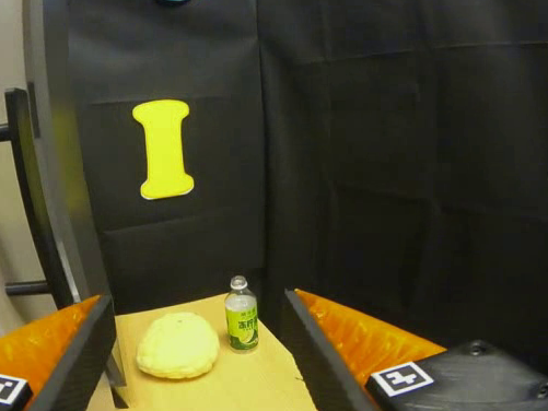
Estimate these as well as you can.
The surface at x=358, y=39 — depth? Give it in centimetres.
79.8cm.
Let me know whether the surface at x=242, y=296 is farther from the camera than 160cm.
No.
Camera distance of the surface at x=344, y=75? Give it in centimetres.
87.8cm.
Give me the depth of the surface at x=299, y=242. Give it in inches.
47.2in.
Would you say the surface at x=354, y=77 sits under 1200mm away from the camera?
Yes.
